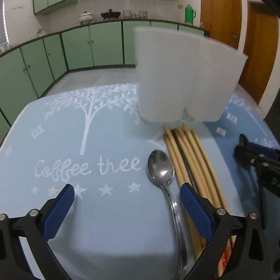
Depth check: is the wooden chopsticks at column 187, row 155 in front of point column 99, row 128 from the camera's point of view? Yes
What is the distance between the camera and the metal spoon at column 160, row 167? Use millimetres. Approximately 129 millimetres
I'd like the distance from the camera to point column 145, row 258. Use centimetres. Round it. Approximately 8 centimetres
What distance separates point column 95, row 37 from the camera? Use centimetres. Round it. Approximately 136 centimetres
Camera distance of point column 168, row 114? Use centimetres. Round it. Approximately 18 centimetres
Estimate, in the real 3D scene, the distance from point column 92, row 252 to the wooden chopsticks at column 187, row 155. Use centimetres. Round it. Approximately 14 centimetres
